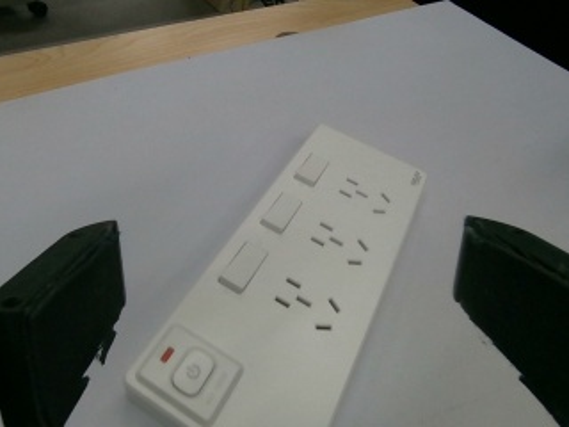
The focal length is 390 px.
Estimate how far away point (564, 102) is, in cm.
39.6
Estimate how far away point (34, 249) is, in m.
0.22
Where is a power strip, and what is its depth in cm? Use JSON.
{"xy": [290, 267], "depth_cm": 20.5}
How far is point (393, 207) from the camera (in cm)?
24.2
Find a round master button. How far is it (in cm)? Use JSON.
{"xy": [191, 372], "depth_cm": 16.5}
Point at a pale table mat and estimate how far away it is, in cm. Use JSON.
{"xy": [6, 178], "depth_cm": 24.6}
